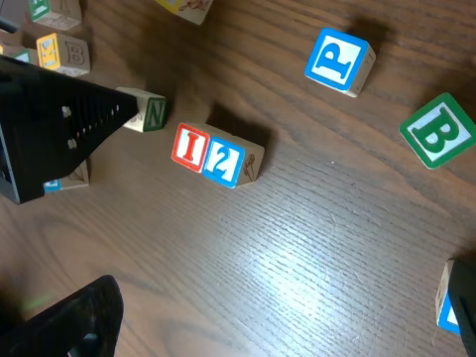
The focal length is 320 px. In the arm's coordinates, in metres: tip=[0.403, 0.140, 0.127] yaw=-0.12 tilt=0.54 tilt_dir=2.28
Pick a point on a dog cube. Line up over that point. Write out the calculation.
Dog cube: at (63, 50)
Going straight down, the gripper lands at: (358, 215)
Offset right in the picture ≈ -0.262 m
Offset up in the picture ≈ 0.134 m
Picture right, in the arm's axes = (cos(yaw), sin(yaw)) = (cos(-0.12), sin(-0.12)) = (0.993, -0.120)
Picture up, in the arm's axes = (-sin(yaw), cos(yaw)) = (0.120, 0.993)
Move = offset right × picture right + offset up × picture up = -0.262 × (0.993, -0.120) + 0.134 × (0.120, 0.993) = (-0.244, 0.165) m
Target = tip + move = (0.403, 0.140) + (-0.244, 0.165) = (0.159, 0.305) m
Distance to move = √((-0.244)² + 0.165²) = 0.295 m
Already lined up (within 0.02 m)? 0.295 ≥ 0.02, so no
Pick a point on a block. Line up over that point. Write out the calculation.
Block: at (341, 62)
Going straight down, the gripper lands at: (358, 215)
Offset right in the picture ≈ -0.006 m
Offset up in the picture ≈ 0.093 m
Picture right, in the arm's axes = (cos(yaw), sin(yaw)) = (cos(-0.12), sin(-0.12)) = (0.993, -0.120)
Picture up, in the arm's axes = (-sin(yaw), cos(yaw)) = (0.120, 0.993)
Move = offset right × picture right + offset up × picture up = -0.006 × (0.993, -0.120) + 0.093 × (0.120, 0.993) = (0.005, 0.093) m
Target = tip + move = (0.403, 0.140) + (0.005, 0.093) = (0.408, 0.233) m
Distance to move = √(0.005² + 0.093²) = 0.093 m
Already lined up (within 0.02 m)? 0.093 ≥ 0.02, so no
